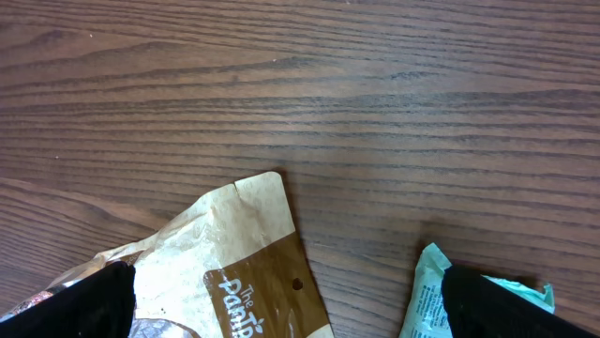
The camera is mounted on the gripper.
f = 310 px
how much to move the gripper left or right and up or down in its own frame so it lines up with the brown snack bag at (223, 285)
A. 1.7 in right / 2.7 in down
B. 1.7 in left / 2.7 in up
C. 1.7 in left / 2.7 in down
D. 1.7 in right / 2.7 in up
C

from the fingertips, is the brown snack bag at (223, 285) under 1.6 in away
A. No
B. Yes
A

